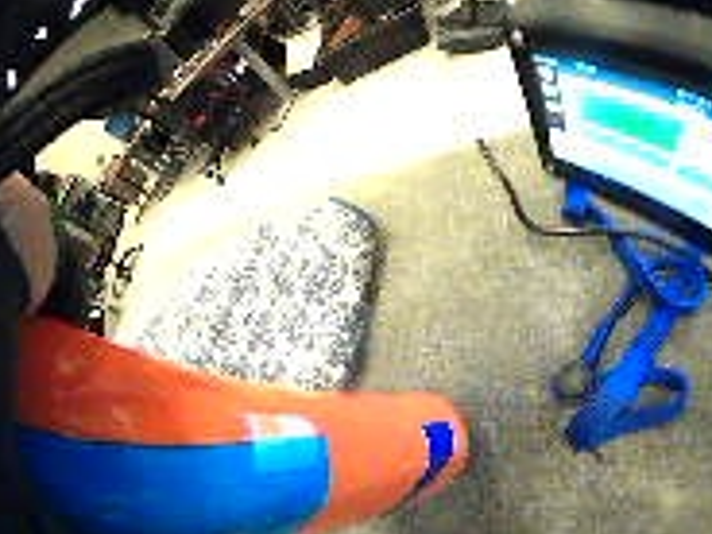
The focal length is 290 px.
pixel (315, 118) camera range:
67.3 inches
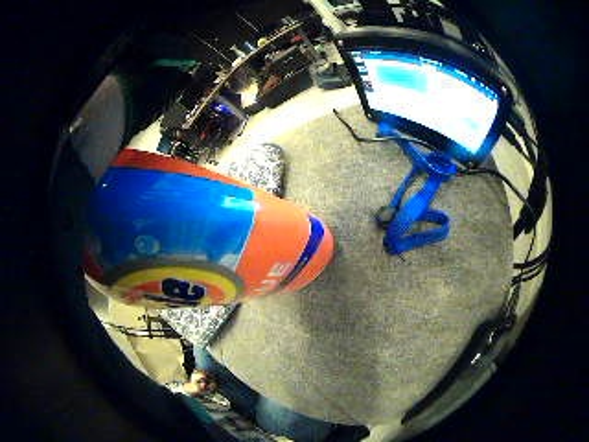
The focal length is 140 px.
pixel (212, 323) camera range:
5.6 inches
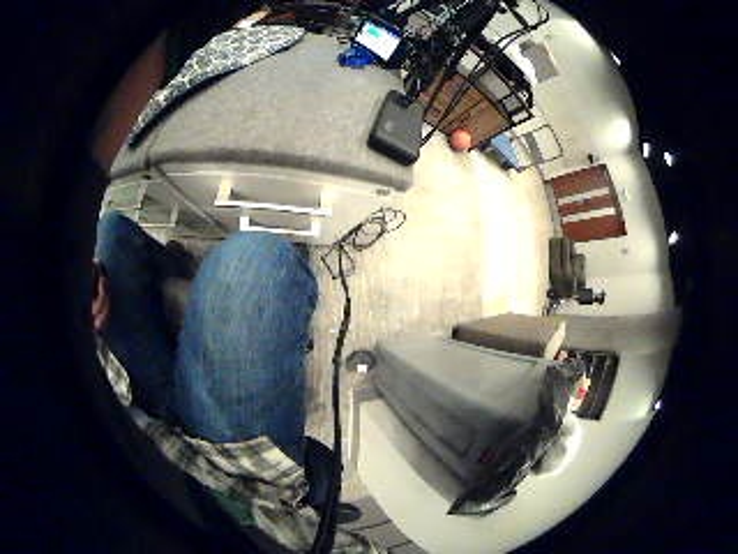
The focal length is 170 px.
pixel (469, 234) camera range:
42.3 inches
